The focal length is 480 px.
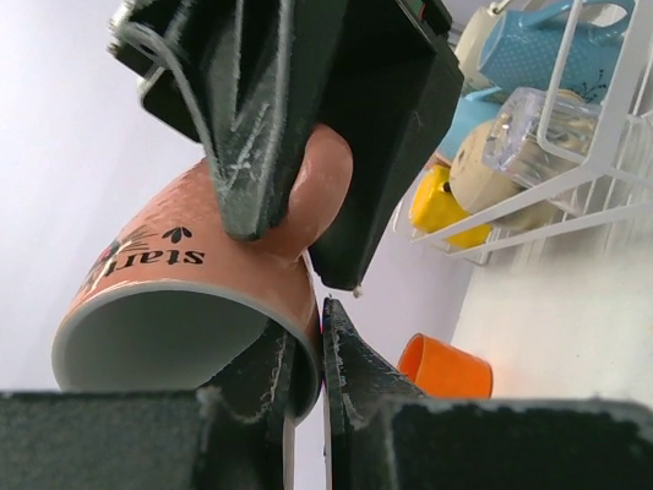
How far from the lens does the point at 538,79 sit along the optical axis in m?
0.428

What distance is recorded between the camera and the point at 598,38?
40.8cm

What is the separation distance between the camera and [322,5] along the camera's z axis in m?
0.111

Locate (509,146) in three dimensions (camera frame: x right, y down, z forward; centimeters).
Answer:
(13.1, -7.1, 34.9)

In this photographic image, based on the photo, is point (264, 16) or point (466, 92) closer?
point (264, 16)

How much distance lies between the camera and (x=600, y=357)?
1.214 ft

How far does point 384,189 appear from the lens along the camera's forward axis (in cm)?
13.3

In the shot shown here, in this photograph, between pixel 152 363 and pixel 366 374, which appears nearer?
pixel 366 374

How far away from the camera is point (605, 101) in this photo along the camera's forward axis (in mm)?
278

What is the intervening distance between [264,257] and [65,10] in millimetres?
800

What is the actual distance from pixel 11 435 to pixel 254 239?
83 millimetres

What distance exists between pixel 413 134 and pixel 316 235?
0.148ft

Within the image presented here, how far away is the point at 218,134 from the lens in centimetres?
12.5

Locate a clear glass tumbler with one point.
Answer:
(516, 131)

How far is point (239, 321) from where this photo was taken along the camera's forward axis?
0.163m

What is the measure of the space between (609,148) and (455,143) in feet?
0.818

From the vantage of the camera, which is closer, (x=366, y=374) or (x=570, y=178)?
(x=366, y=374)

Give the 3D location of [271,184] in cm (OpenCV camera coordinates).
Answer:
(-1.3, -1.4, 11.1)
